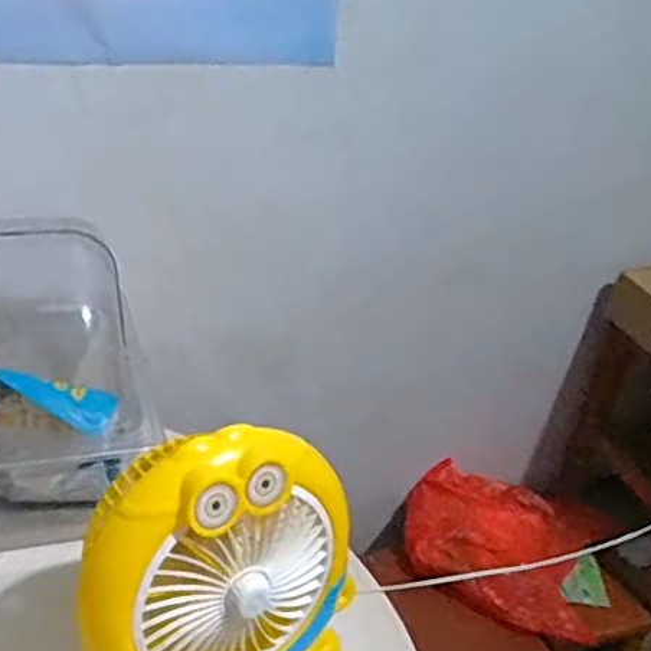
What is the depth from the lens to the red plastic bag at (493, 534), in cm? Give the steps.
Edge pixels: (422, 476), (594, 641)
True span across the line of sight ≈ 40.8 cm
Span in the image = √((594 − 422)² + (641 − 476)²) = 238 px
Focal length ≈ 820 px
Depth = focal length × true span / span in the image = 820 × 40.8 / 238 = 140.6 cm
